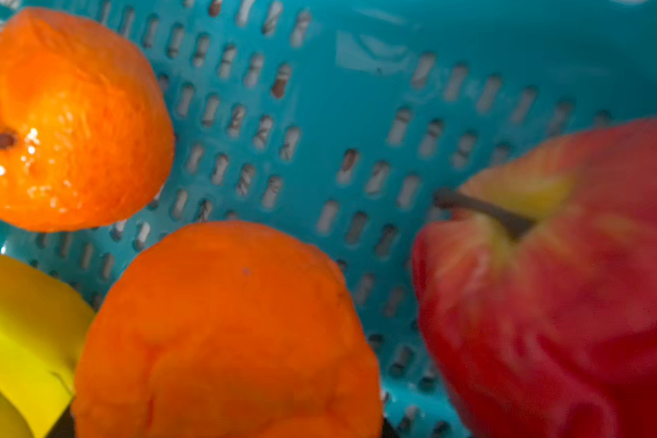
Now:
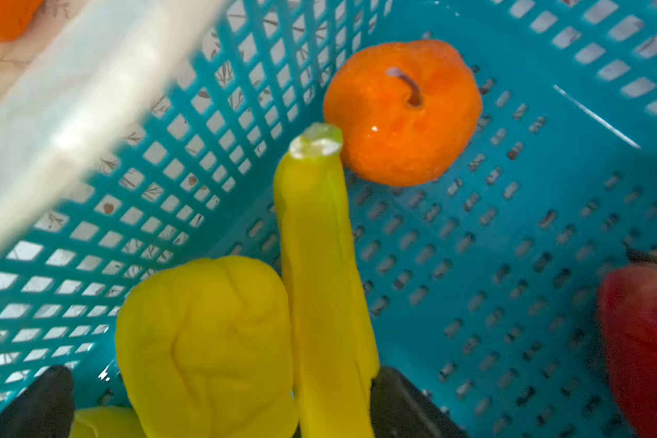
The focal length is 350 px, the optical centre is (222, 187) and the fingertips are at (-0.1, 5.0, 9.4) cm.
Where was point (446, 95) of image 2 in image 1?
[42, 108]
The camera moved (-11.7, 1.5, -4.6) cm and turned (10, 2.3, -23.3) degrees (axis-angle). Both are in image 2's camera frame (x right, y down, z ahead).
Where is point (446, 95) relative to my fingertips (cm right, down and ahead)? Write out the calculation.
In image 1: (42, 108)
Lens distortion: small
Without the rotation = (42, 108) rotated by (-10, -2.3, 23.3) degrees = (65, 102)
Parallax in x = 65 - 446 = -381 px
Pixels from centre = 65 - 222 = -157 px
Depth = (focal length * move right - pixels from centre * move ahead) / parallax = (350 * (-11.7) - (-157) * (-4.6)) / (-381) = (-4095 - 722.2) / (-381) = -4817.2 / (-381) = 12.6 cm
Right of the camera ≈ 8.1 cm
Down from the camera ≈ -3.1 cm
From the fingertips = (right, down, depth) - fingertips = (8.1, -3.1, 12.6) - (-0.1, 5.0, 9.4) = (8.2, -8.1, 3.2) cm
Would the fingertips close on that exact spot? no
